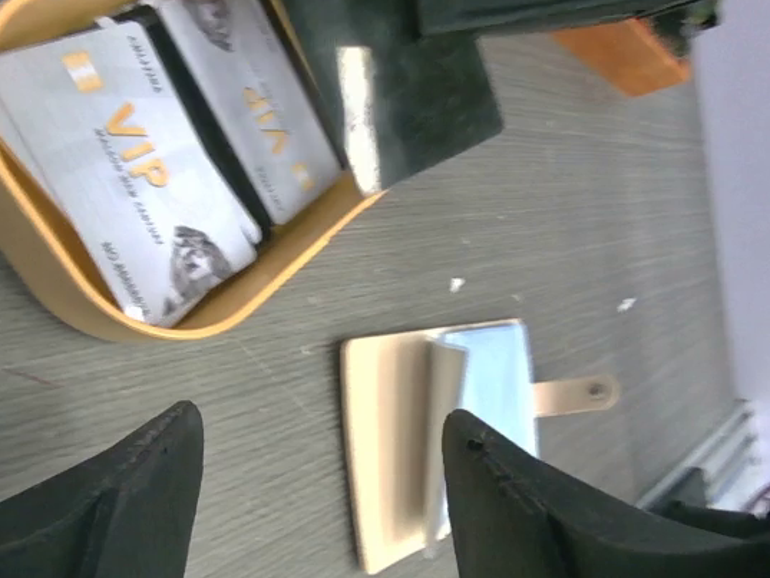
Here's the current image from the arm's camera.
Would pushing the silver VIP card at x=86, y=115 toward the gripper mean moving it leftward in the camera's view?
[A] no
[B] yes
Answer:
[A]
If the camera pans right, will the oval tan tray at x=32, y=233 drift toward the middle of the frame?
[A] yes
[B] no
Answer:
[B]
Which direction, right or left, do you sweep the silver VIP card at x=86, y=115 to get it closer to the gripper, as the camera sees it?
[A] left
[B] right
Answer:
[B]
